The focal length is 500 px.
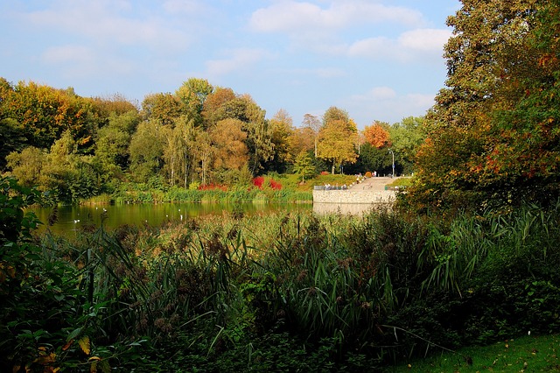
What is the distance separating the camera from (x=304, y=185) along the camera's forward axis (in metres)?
44.8

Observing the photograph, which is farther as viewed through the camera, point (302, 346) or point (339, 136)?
point (339, 136)

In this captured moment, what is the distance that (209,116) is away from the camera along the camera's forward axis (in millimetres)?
49875

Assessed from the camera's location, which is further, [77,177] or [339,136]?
[339,136]

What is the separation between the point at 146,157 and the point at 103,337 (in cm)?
3864

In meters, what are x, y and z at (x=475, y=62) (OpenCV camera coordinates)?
(7.54, -4.78, 19.39)

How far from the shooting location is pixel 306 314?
4.23 m

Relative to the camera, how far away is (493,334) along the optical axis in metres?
4.93

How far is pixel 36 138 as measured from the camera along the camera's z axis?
38531 millimetres

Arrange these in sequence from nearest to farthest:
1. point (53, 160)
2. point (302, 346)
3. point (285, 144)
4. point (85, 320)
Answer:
point (85, 320) → point (302, 346) → point (53, 160) → point (285, 144)

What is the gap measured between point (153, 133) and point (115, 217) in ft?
63.6

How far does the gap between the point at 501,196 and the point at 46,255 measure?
8.18m

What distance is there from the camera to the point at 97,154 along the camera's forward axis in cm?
3988

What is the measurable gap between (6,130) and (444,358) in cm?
3666

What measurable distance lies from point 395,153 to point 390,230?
53960 mm

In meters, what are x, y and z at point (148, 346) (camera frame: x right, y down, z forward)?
(-0.85, 1.03, 3.25)

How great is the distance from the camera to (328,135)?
49.5 metres

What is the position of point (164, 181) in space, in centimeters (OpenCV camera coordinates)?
(-915, -38, 3966)

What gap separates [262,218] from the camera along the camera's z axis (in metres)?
12.7

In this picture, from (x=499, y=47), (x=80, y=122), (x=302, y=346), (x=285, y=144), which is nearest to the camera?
(x=302, y=346)

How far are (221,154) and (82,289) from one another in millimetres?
38293

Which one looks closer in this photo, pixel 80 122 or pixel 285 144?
pixel 80 122

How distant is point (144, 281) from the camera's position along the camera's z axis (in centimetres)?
443
